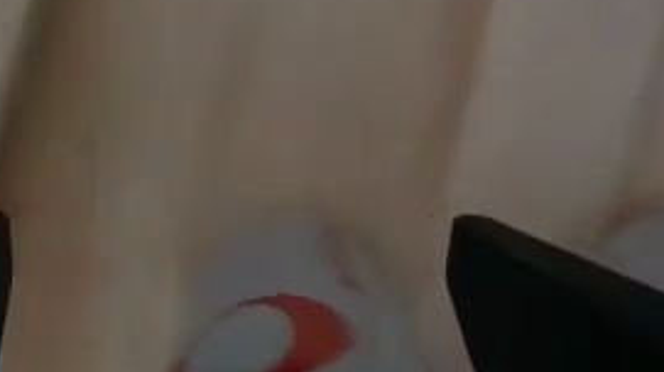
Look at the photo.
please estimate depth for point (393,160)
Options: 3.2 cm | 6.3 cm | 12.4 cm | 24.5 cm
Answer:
24.5 cm
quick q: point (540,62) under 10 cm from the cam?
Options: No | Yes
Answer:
No
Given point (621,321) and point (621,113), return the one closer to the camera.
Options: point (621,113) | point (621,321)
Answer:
point (621,321)
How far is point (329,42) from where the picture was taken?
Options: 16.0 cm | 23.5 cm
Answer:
23.5 cm
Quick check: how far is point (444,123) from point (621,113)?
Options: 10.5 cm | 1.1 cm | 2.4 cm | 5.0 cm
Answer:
5.0 cm
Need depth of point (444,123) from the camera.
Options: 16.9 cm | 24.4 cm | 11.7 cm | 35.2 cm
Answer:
24.4 cm
